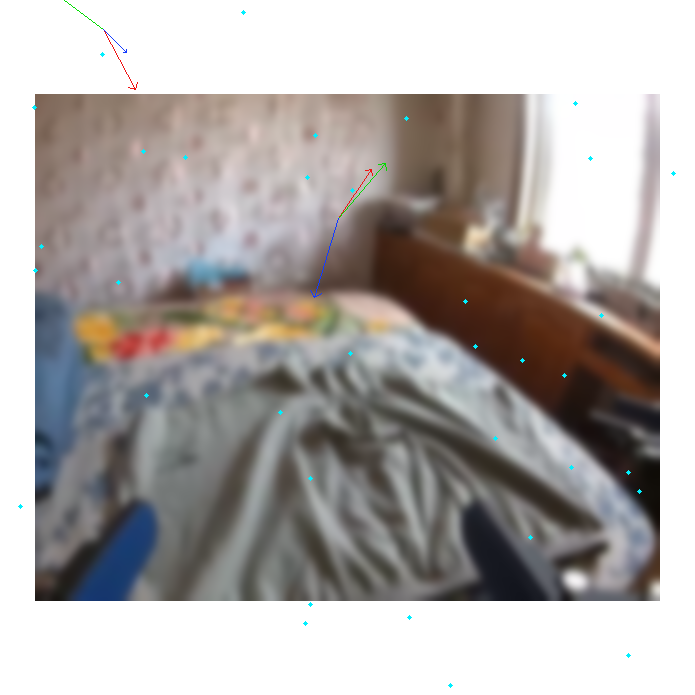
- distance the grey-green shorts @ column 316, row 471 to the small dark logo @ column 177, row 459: 5 inches
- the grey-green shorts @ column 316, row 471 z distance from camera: 10 inches
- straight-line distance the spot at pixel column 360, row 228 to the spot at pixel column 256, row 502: 82 inches
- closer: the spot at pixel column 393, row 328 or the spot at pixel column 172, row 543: The spot at pixel column 172, row 543
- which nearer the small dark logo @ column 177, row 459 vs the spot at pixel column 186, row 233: The small dark logo @ column 177, row 459
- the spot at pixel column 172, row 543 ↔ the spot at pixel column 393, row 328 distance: 44 inches
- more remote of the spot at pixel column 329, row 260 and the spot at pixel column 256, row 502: The spot at pixel column 329, row 260
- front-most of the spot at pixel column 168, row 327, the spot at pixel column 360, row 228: The spot at pixel column 168, row 327
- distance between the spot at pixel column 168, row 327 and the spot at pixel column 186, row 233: 37 inches
